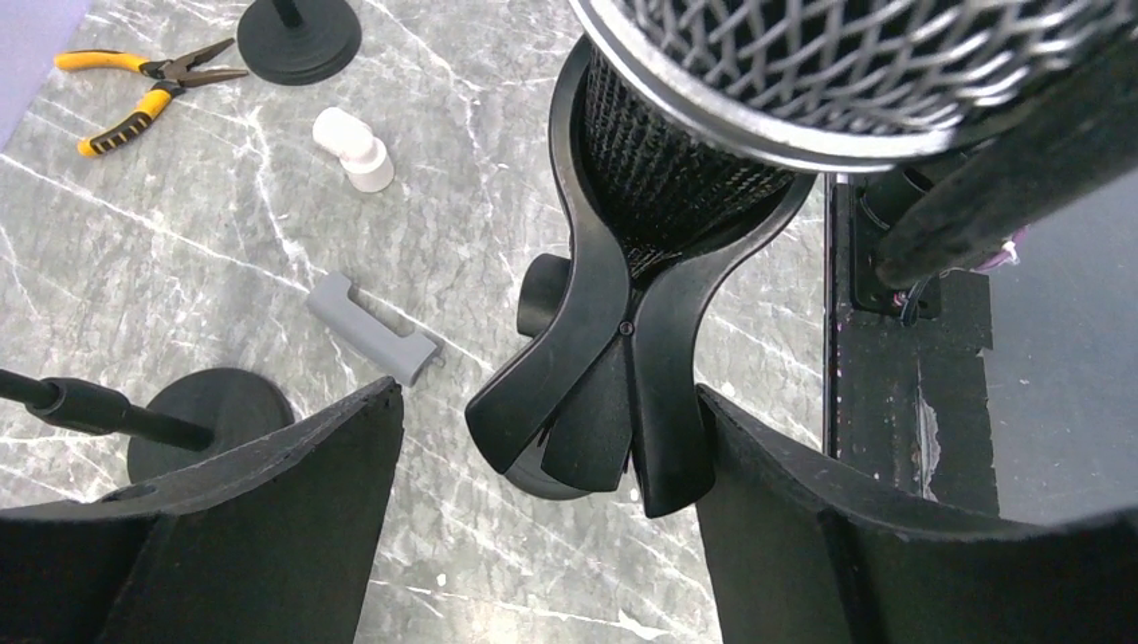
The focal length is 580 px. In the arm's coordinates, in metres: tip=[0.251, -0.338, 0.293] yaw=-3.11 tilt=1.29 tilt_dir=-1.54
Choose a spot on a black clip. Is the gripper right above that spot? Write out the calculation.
Black clip: pixel (631, 362)
Where the gripper would land: (543, 393)
Gap right in the image ≈ 0.019 m
Gap up in the image ≈ -0.001 m
Image right, in the arm's axes = (cos(yaw), sin(yaw)) = (cos(-3.11), sin(-3.11)) = (-1.000, -0.032)
Image up, in the arm's axes = (-sin(yaw), cos(yaw)) = (0.032, -1.000)
Move = gap right × image right + gap up × image up = 0.019 × (-1.000, -0.032) + (-0.001) × (0.032, -1.000) = (-0.019, 0.000) m
New position = tip + move = (0.251, -0.338) + (-0.019, 0.000) = (0.232, -0.338) m
Distance to move = √((-0.019)² + 0.000²) = 0.019 m
Lined up (within 0.02 m)? 0.019 < 0.02, so yes
